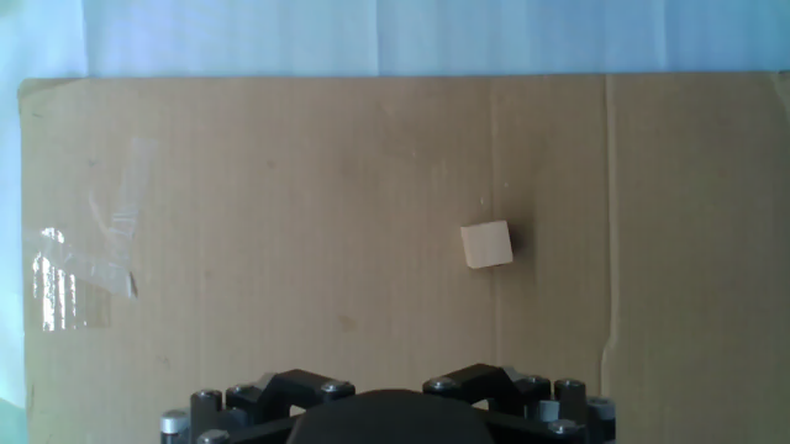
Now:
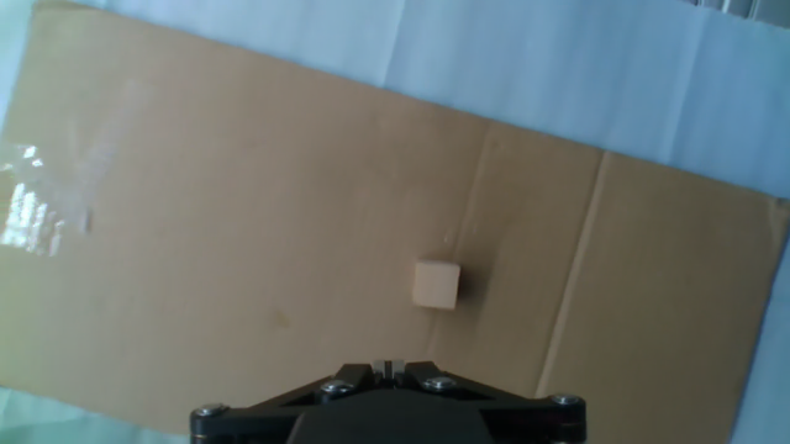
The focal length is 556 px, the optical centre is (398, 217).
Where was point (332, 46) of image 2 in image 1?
[319, 50]
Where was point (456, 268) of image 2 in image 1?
[502, 223]
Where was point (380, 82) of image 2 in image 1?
[374, 71]
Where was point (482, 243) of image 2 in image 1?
[516, 195]
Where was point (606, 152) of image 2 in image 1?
[607, 75]
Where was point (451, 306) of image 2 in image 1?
[509, 260]
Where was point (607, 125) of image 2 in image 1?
[601, 50]
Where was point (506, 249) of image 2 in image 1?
[542, 194]
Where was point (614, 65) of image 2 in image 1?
out of view
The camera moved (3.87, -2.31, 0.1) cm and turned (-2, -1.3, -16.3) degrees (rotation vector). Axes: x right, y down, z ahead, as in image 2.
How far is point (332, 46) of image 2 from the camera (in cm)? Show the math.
In image 1: (319, 50)
Lens distortion: small
With the camera's turn undone = (319, 50) rotated by (2, 1.3, 16.3) degrees = (384, 15)
Disparity in x = 384 − 332 = 52 px
Pixels from centre = 384 − 398 = -14 px
Depth = (focal length × move right − pixels from centre × move ahead) ÷ disparity = (556 × 3.87 − (-14) × 0.1) ÷ 52 = (2151.72 − (-1.4)) ÷ 52 = 2153.12 ÷ 52 = 41.4 cm
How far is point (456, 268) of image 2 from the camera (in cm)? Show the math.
In image 1: (502, 223)
Lens distortion: small
With the camera's turn undone = (502, 223) rotated by (2, 1.3, 16.3) degrees = (512, 235)
Disparity in x = 512 − 456 = 56 px
Pixels from centre = 512 − 398 = 114 px
Depth = (focal length × move right − pixels from centre × move ahead) ÷ disparity = (556 × 3.87 − 114 × 0.1) ÷ 56 = (2151.72 − 11.4) ÷ 56 = 2140.32 ÷ 56 = 38.2 cm
